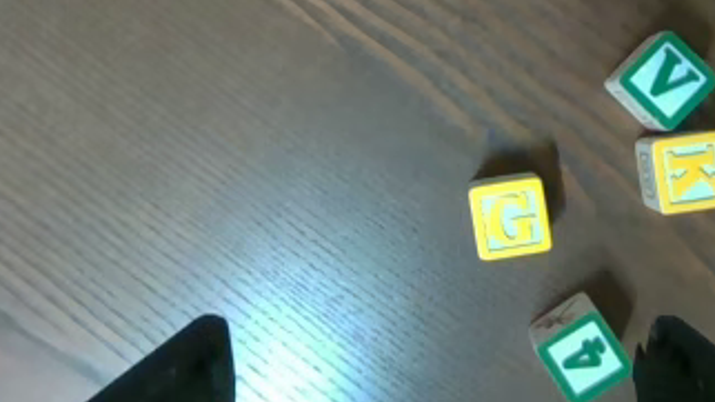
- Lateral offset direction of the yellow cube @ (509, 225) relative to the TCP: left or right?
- right
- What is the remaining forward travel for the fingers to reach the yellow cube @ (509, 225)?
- 17.1 cm
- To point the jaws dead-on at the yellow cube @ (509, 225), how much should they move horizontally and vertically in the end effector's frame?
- 3.3 cm right, 10.1 cm down
